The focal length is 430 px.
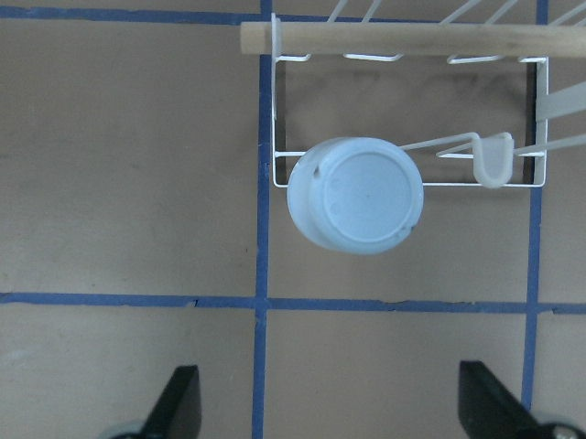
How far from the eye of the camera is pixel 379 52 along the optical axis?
7.43 inches

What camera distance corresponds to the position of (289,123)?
358 mm

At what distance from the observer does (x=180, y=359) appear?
36.9 cm

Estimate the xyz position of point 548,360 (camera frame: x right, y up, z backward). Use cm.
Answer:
(22.5, -12.6, -37.6)

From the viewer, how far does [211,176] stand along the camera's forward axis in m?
0.360

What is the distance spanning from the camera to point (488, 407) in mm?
123

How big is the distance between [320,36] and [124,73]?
0.232 m

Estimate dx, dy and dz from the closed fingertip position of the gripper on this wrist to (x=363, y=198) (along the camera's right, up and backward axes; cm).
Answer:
(2.1, 6.8, -4.5)

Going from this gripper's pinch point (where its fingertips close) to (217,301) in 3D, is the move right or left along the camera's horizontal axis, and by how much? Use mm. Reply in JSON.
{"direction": "left", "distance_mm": 78}

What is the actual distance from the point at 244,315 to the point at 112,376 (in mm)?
127

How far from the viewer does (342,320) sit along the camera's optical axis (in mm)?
371

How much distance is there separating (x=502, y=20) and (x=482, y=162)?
22.0 cm

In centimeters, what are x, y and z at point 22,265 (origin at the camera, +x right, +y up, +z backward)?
(-23.2, -3.9, -36.1)

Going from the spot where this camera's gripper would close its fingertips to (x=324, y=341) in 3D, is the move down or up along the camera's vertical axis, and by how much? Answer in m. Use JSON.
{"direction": "down", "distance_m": 0.049}

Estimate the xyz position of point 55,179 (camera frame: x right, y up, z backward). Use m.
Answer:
(-0.201, 0.033, -0.357)

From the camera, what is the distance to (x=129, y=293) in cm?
36.5

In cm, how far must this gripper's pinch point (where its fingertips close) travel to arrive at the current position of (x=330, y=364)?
22.4

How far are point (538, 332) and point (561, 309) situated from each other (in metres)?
0.028

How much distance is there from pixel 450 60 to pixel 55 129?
1.097 feet

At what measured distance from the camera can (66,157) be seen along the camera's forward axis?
0.356 m

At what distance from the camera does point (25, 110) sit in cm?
35.3

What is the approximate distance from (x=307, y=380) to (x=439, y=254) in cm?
15.9
